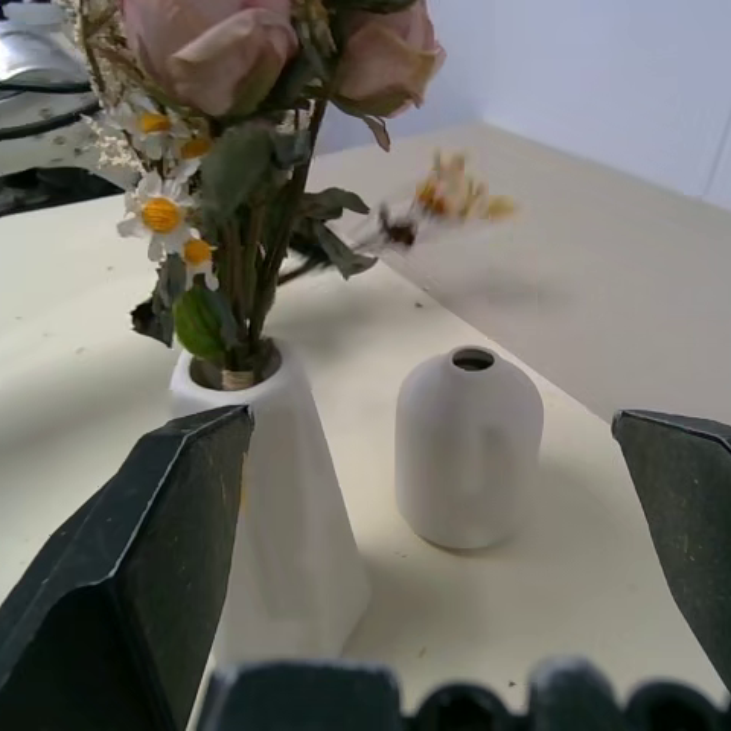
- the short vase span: 4.0 inches
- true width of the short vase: 2.6 inches
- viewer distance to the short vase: 10.4 inches
